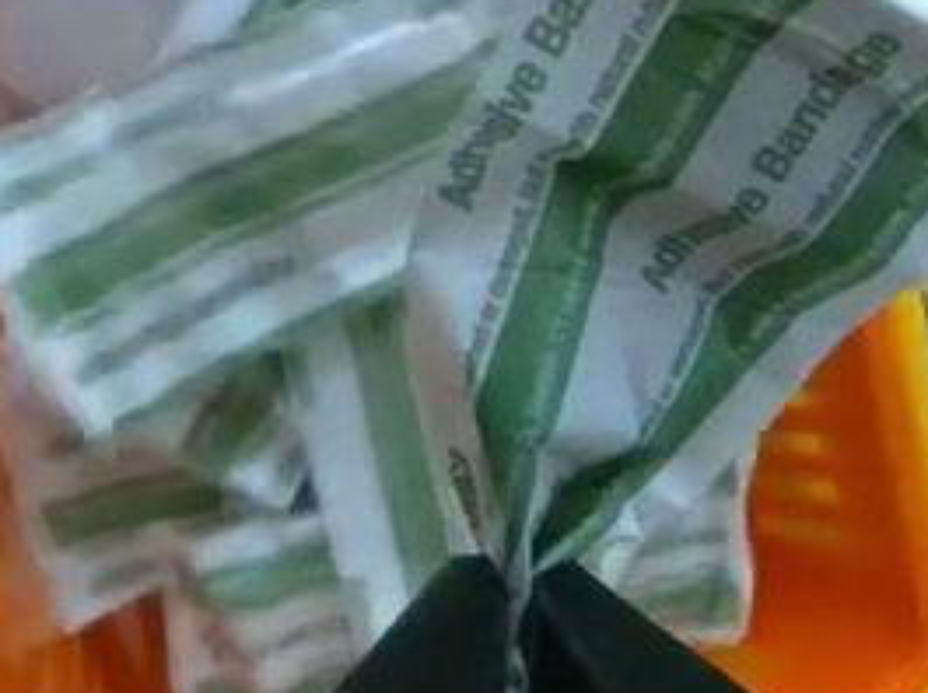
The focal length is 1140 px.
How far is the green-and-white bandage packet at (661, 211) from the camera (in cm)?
10.1
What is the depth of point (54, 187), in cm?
11.5
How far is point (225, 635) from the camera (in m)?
0.151
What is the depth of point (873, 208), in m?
0.096
